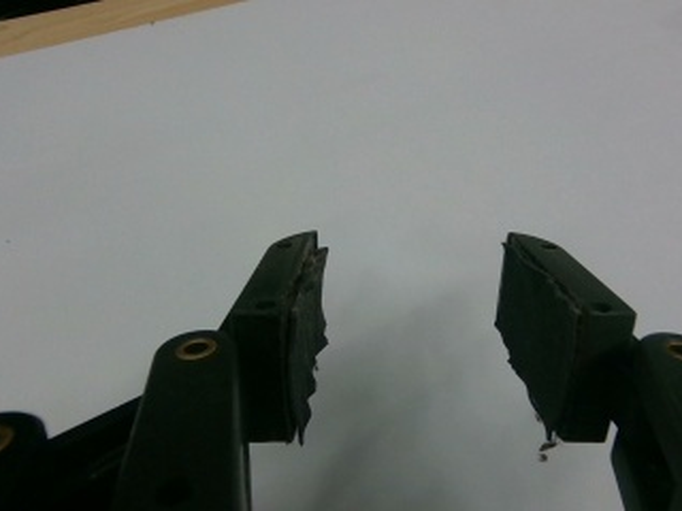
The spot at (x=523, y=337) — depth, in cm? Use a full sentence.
The camera sees the spot at (x=523, y=337) at a depth of 9.0 cm.
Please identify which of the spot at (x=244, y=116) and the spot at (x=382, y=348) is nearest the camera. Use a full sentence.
Between the spot at (x=244, y=116) and the spot at (x=382, y=348), the one that comes first in depth is the spot at (x=382, y=348).
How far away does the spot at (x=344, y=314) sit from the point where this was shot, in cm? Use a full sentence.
The distance between the lens and the spot at (x=344, y=314) is 15.8 cm.
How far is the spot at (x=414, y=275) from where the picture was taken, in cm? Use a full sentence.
Relative to the camera, the spot at (x=414, y=275) sits at a depth of 16.7 cm.
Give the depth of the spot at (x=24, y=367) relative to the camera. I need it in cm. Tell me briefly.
The spot at (x=24, y=367) is at a depth of 15.0 cm.
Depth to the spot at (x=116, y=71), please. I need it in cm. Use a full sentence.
The spot at (x=116, y=71) appears at a camera distance of 25.3 cm.
